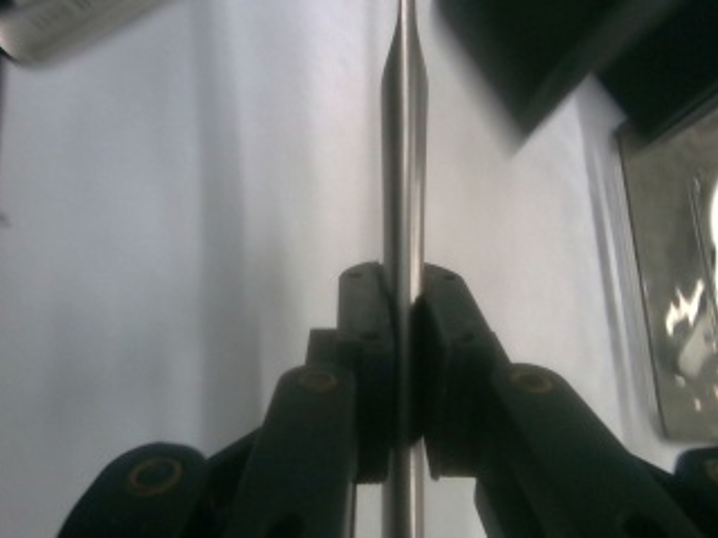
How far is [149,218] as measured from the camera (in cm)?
11.7

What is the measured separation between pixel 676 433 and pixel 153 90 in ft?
0.770

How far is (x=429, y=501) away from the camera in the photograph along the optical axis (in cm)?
14.1

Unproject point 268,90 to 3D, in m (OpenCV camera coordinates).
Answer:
(-0.026, -0.052, 0.141)

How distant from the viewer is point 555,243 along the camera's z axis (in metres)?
0.204

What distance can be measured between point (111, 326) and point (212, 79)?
0.070 meters

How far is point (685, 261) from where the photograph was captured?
207mm

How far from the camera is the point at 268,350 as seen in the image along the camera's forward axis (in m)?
0.128

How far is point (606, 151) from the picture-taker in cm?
23.8

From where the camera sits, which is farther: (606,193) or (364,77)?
(606,193)

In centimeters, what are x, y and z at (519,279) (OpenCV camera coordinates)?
(6.1, 0.4, 18.7)

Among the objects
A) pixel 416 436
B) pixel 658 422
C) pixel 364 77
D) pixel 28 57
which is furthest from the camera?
pixel 658 422

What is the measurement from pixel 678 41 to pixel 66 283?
0.125 meters

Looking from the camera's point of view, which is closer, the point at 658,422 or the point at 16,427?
the point at 16,427

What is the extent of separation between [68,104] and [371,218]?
0.086 metres

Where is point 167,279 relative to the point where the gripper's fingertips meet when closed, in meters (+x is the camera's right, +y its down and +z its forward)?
(-0.054, -0.004, 0.005)

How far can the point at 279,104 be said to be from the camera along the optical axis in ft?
0.467

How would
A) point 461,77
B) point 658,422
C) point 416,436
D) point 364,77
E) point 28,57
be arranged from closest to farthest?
1. point 416,436
2. point 28,57
3. point 364,77
4. point 461,77
5. point 658,422

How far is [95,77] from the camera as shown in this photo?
116 millimetres

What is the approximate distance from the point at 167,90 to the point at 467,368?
104 mm

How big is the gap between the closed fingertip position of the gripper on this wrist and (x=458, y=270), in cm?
6.5

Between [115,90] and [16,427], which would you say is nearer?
[16,427]

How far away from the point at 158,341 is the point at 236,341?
0.062 ft

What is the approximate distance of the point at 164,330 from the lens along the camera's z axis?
11.5 centimetres

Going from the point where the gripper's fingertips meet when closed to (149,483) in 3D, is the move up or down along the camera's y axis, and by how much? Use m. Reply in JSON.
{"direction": "down", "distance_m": 0.017}

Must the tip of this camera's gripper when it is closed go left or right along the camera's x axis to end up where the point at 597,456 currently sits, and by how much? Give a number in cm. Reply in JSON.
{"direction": "right", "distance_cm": 1.9}

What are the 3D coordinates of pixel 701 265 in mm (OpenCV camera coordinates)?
(142, -1, 202)
